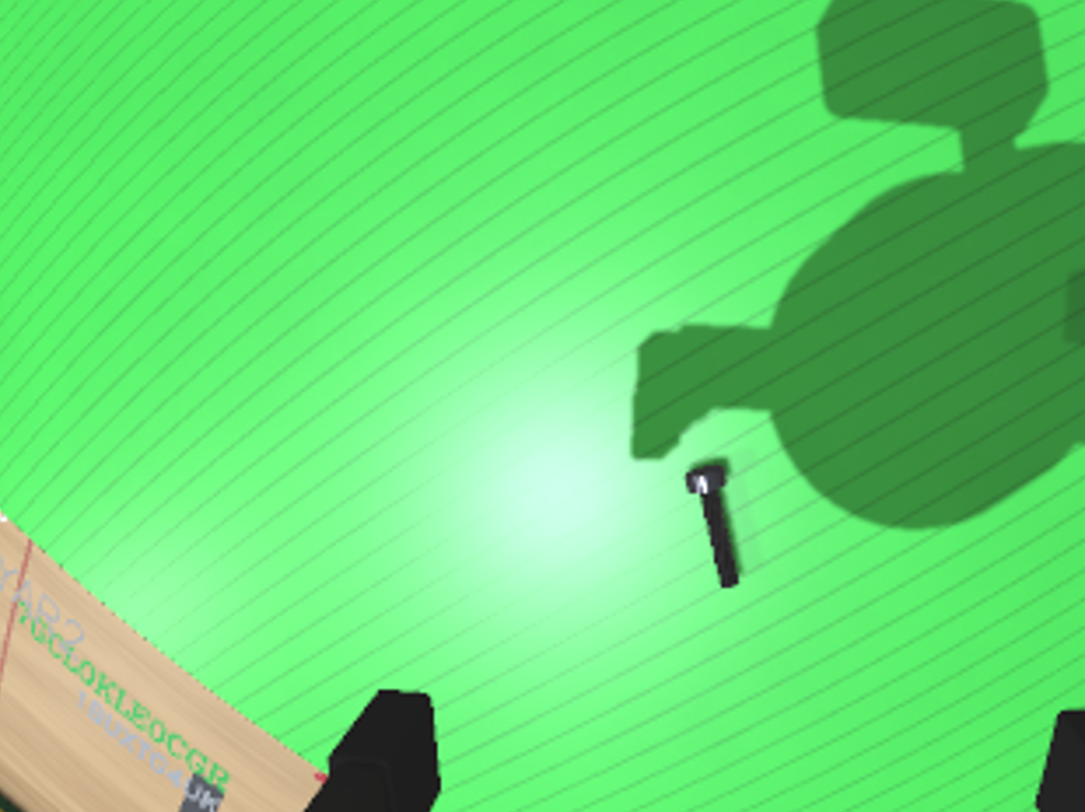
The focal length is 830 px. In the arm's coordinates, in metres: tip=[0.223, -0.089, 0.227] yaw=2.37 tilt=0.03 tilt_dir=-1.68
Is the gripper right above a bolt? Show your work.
Bolt: pixel (715, 519)
Going straight down, the gripper lands at: (731, 532)
Offset right in the image ≈ -0.004 m
Offset up in the image ≈ 0.006 m
Image right, in the arm's axes = (cos(yaw), sin(yaw)) = (cos(2.37), sin(2.37)) = (-0.717, 0.697)
Image up, in the arm's axes = (-sin(yaw), cos(yaw)) = (-0.697, -0.717)
Move = offset right * image right + offset up * image up = -0.004 * (-0.717, 0.697) + 0.006 * (-0.697, -0.717) = (-0.001, -0.007) m
Target = tip + move = (0.223, -0.089) + (-0.001, -0.007) = (0.222, -0.096) m
Distance to move = sqrt((-0.001)^2 + (-0.007)^2) = 0.007 m
Lined up (within 0.02 m)? 0.007 < 0.02, so yes
